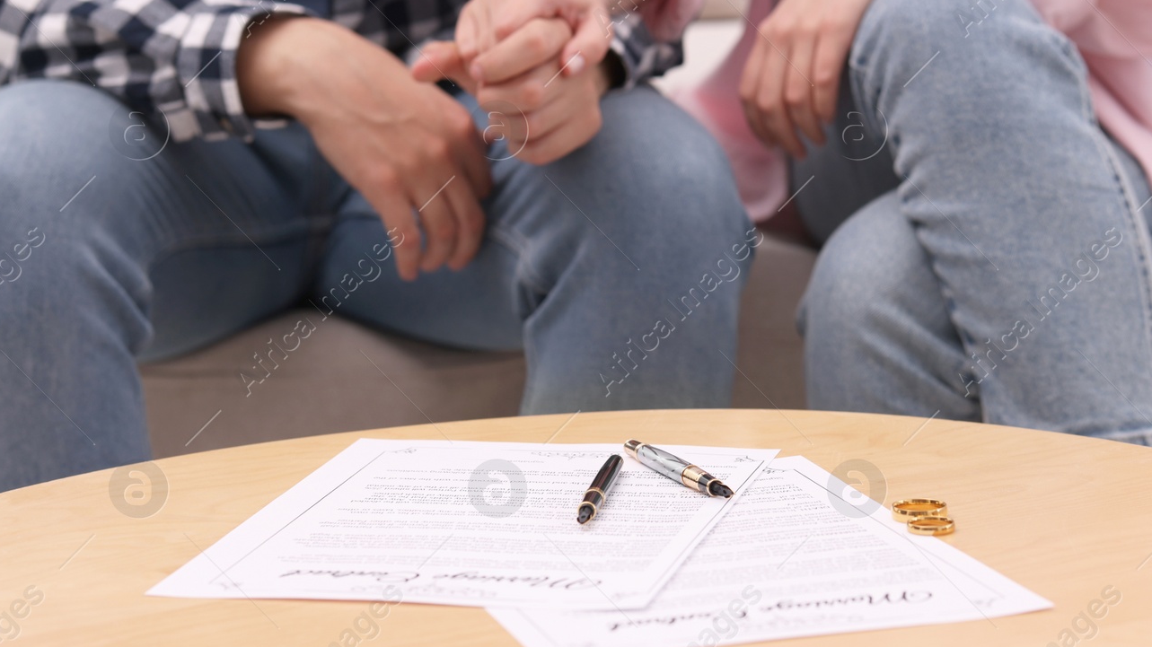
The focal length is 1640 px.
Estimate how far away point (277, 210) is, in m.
1.134
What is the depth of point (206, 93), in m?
1.031
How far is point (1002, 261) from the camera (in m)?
0.969
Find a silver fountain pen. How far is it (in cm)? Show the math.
Pixel: (677, 469)
Edges: (624, 444), (732, 494)
Apparent size = sqrt((732 - 624)^2 + (494 - 444)^2) = 119 px
Real size ≈ 5.5 cm
Distance from the camera = focal length * real size / apparent size = 1640 * 5.5 / 119 = 75.8 cm
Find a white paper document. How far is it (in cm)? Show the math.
Pixel: (469, 529)
Edges: (150, 594), (735, 499)
Apparent size = sqrt((735 - 150)^2 + (594 - 499)^2) = 593 px
Real size ≈ 25.9 cm
Distance from the camera = focal length * real size / apparent size = 1640 * 25.9 / 593 = 71.6 cm
